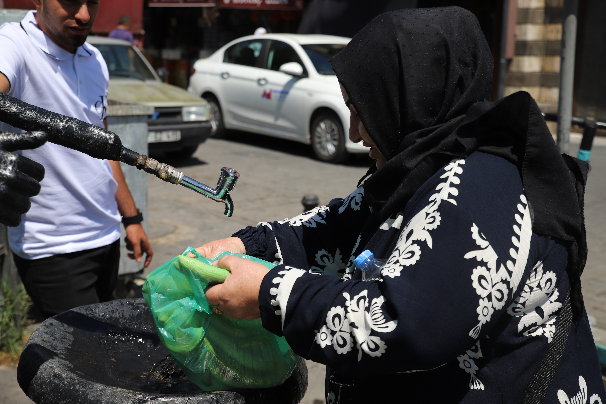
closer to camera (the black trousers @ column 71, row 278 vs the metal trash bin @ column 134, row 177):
black trousers
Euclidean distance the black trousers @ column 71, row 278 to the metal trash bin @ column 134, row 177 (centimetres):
173.0
